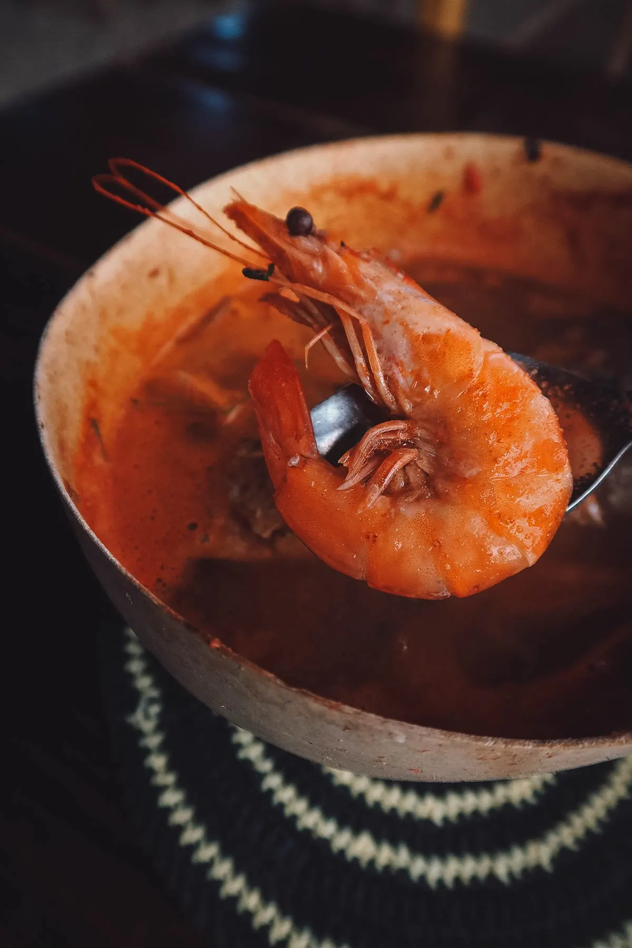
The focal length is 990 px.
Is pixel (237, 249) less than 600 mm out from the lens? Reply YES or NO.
YES

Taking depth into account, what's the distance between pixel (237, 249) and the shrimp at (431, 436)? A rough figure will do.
~80 mm

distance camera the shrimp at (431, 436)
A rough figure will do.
~201 mm

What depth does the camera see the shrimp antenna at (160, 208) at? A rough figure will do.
~218 mm

